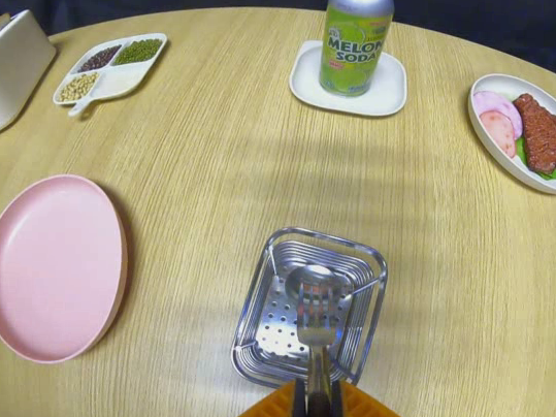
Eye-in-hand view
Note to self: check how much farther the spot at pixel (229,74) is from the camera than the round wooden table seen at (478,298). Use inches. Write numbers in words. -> Five inches.
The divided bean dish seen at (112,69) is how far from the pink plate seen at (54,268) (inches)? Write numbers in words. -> Twelve inches.
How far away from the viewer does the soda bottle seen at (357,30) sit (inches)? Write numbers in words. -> Ten inches.
